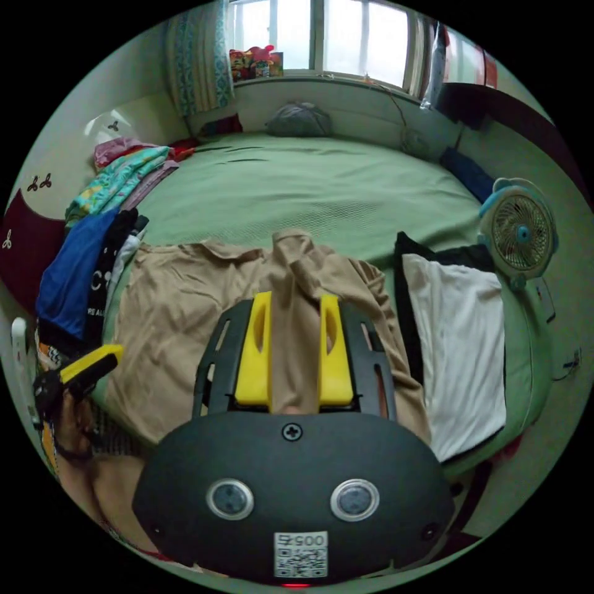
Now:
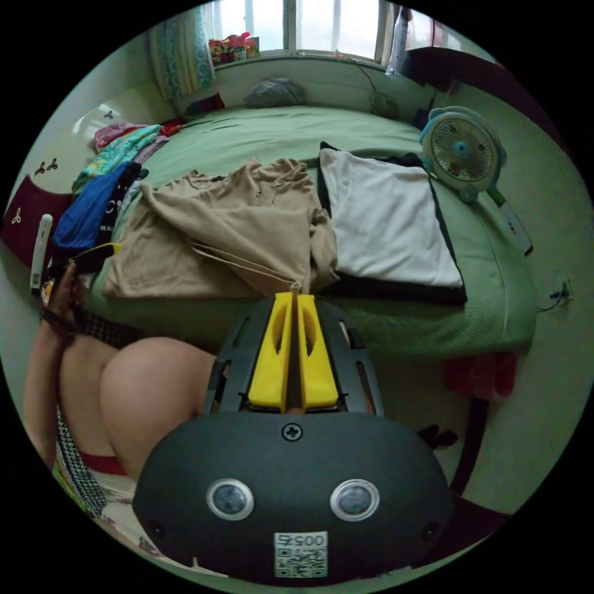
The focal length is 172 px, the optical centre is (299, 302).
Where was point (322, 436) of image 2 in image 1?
on the gripper
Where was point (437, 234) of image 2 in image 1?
[500, 375]
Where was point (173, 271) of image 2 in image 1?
hidden
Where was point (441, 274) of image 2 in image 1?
[493, 422]
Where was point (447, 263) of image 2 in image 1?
[500, 405]
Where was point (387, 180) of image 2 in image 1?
[473, 312]
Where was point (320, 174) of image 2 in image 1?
[401, 293]
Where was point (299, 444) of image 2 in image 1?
on the gripper
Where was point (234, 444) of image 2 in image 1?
on the gripper
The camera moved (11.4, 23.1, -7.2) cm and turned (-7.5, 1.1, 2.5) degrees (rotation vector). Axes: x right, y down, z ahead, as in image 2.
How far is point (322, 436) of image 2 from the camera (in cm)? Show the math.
In image 1: it moves with the camera, so can't triangulate
Depth ≈ 4.4 cm
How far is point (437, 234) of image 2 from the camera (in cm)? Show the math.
In image 1: (500, 375)
Lens distortion: too large to triangulate
Depth ≈ 25.9 cm
